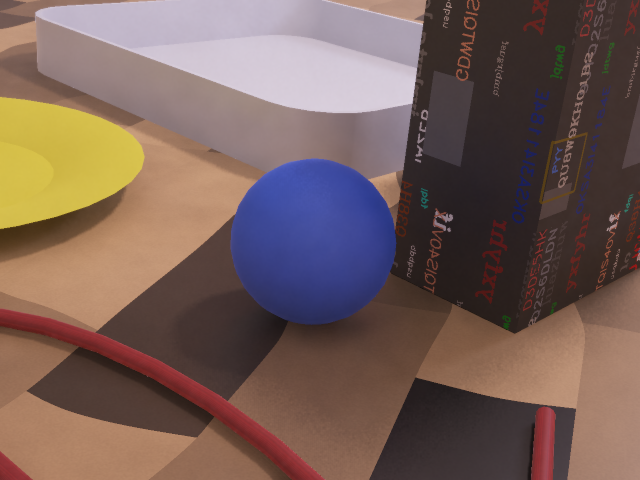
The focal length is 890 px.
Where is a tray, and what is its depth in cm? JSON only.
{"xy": [254, 59], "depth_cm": 66.9}
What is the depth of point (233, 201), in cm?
41.0
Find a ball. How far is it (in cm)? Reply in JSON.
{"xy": [313, 241], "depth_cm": 27.7}
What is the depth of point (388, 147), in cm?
45.7
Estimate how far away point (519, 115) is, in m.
0.295
